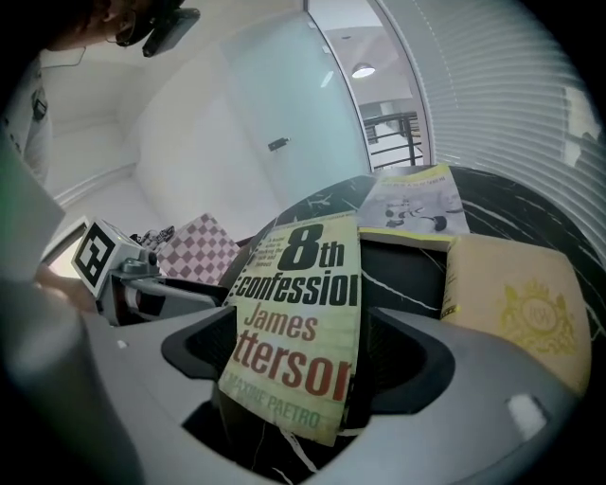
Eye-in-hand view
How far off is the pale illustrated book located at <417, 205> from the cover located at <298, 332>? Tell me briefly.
Approximately 0.27 m.
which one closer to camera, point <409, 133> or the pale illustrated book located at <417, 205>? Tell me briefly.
the pale illustrated book located at <417, 205>
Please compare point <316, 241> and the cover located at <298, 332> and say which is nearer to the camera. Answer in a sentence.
The nearer one is the cover located at <298, 332>.
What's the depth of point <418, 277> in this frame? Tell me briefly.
0.14 m from the camera.
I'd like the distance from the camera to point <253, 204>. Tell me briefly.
1.65 m.
